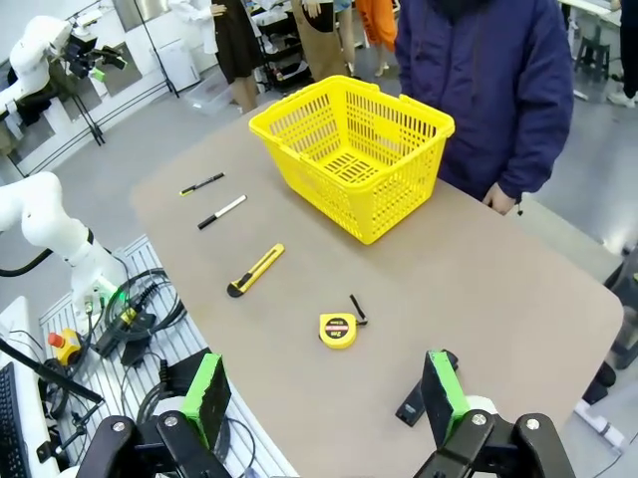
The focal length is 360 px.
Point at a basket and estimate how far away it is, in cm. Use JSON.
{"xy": [357, 148], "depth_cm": 86.2}
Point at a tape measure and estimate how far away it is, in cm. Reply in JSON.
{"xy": [337, 328], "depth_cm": 57.5}
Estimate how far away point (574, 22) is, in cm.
226.1
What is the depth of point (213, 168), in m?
0.977
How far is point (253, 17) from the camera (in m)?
2.526
